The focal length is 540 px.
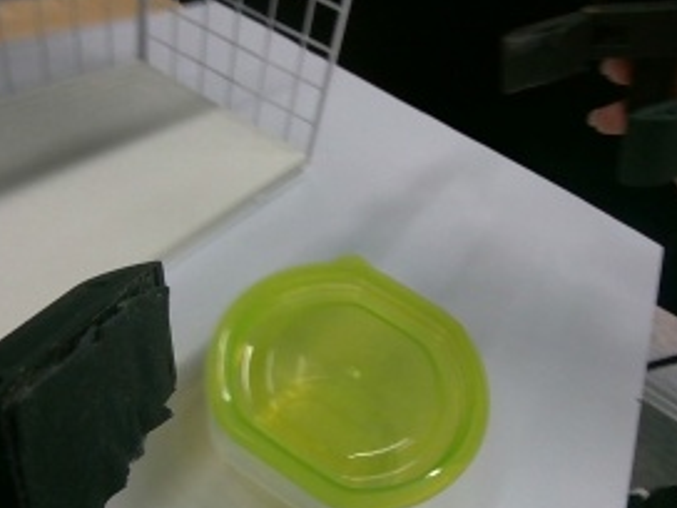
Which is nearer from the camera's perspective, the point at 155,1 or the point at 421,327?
the point at 421,327

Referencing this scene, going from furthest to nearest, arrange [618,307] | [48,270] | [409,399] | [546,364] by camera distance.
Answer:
1. [618,307]
2. [546,364]
3. [48,270]
4. [409,399]

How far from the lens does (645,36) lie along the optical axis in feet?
0.690

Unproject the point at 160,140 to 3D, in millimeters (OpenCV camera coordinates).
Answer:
(-111, -71, 350)

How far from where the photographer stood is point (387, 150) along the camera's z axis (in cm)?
45.1

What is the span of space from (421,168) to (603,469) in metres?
0.264

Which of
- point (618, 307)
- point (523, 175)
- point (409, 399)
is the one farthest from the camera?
point (523, 175)

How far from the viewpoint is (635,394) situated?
313mm

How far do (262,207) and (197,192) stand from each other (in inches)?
1.75

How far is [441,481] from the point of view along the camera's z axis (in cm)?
17.3

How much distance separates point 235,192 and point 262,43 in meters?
0.255

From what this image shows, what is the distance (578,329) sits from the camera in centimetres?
34.3

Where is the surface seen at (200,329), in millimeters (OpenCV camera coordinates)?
(-67, 37, 270)

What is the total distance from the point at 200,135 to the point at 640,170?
283 mm

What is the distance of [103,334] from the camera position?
2.92 inches

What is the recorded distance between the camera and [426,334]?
0.224 metres

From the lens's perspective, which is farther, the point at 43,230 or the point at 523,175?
the point at 523,175

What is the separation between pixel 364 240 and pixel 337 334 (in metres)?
0.140

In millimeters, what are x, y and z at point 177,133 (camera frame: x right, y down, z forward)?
(-103, -78, 361)

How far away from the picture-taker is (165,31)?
0.486 m

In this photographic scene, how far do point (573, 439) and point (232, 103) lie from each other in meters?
0.333

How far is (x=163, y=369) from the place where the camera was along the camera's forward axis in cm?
9.1
